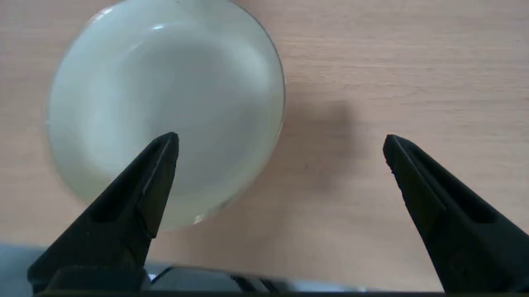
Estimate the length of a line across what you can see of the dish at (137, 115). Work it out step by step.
Physical span ≈ 15.2 cm
Edges: (46, 115), (283, 115)
Span in the image = 283 − 46 = 237 px
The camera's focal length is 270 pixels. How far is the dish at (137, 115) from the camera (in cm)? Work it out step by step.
Distance from the camera = focal length × physical span / span in the image = 270 × 15.2 / 237 = 17.3 cm
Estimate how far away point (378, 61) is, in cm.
17.8
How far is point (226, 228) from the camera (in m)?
0.17
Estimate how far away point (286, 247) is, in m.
0.17
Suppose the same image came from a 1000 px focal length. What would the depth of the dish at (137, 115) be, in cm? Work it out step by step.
Distance from the camera = focal length × physical span / span in the image = 1000 × 15.2 / 237 = 64.1 cm
